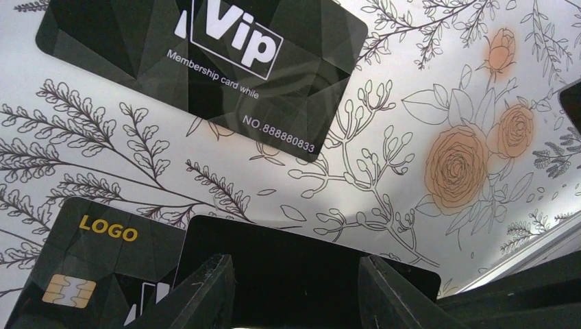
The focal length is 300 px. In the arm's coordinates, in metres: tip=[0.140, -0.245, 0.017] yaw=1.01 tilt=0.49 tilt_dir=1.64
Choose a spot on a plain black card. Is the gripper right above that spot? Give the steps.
Plain black card: at (295, 270)
Spot straight below the gripper: (283, 254)
Offset right in the image ~ 0.005 m
Offset up in the image ~ -0.008 m
Image right, in the arm's axes = (cos(yaw), sin(yaw)) = (cos(1.01), sin(1.01)) = (0.532, 0.847)
Image up, in the arm's axes = (-sin(yaw), cos(yaw)) = (-0.847, 0.532)
Move = offset right * image right + offset up * image up = 0.005 * (0.532, 0.847) + (-0.008) * (-0.847, 0.532) = (0.009, 0.000) m
Target = tip + move = (0.140, -0.245) + (0.009, 0.000) = (0.149, -0.245) m
Length of the move = sqrt(0.009**2 + 0.000**2) = 0.009 m
Lined up (within 0.02 m)? 0.009 < 0.02, so yes
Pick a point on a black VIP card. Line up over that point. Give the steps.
Black VIP card: at (246, 62)
Spot straight below the gripper: (283, 254)
Offset right in the image ~ -0.010 m
Offset up in the image ~ 0.065 m
Image right, in the arm's axes = (cos(yaw), sin(yaw)) = (cos(1.01), sin(1.01)) = (0.532, 0.847)
Image up, in the arm's axes = (-sin(yaw), cos(yaw)) = (-0.847, 0.532)
Move = offset right * image right + offset up * image up = -0.010 * (0.532, 0.847) + 0.065 * (-0.847, 0.532) = (-0.060, 0.026) m
Target = tip + move = (0.140, -0.245) + (-0.060, 0.026) = (0.080, -0.219) m
Length of the move = sqrt((-0.060)**2 + 0.026**2) = 0.065 m
Lined up before the move (within 0.02 m)? 0.065 >= 0.02, so no
